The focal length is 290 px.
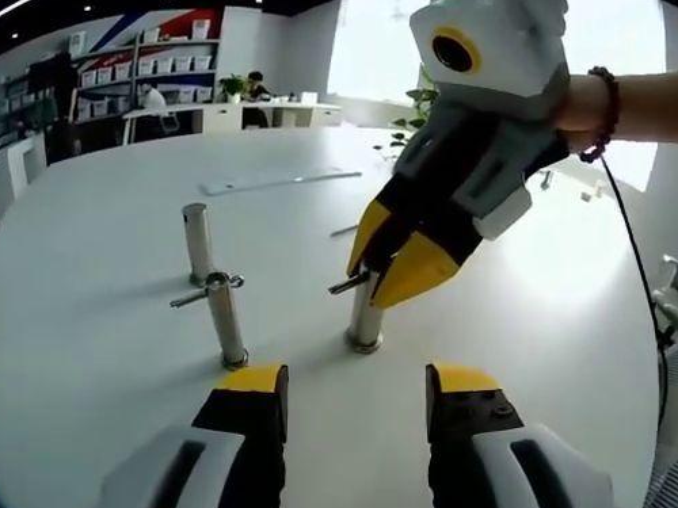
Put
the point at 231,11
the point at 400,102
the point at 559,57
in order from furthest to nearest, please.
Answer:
the point at 231,11, the point at 400,102, the point at 559,57

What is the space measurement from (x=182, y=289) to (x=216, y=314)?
3.85 inches

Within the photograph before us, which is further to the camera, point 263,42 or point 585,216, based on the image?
point 263,42

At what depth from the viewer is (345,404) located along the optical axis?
0.146 metres

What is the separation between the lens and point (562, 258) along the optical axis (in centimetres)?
33.5

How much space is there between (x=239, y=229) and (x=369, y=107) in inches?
140.82

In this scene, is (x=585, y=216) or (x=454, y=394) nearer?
(x=454, y=394)

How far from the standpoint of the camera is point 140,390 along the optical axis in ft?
0.412

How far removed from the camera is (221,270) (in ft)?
0.779

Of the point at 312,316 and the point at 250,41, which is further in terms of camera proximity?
the point at 250,41

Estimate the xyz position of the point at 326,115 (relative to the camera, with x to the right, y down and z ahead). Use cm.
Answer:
(-16.1, -160.9, 307.7)

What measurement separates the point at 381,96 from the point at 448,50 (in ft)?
11.726

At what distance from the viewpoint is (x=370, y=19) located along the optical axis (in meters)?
2.857

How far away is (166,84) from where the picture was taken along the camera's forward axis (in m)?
3.495

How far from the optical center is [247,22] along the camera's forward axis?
369.8 cm

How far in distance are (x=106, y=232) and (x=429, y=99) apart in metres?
0.758

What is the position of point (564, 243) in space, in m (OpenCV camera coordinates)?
(0.392, -0.014, 0.387)

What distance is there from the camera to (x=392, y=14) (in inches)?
101.48

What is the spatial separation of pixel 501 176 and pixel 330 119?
3.391 meters

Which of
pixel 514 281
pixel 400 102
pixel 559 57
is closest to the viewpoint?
pixel 559 57

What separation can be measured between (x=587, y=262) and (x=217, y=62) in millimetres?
5379

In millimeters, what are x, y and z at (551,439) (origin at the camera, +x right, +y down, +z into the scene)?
(54, 50, 47)

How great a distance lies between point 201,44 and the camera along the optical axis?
349.5cm
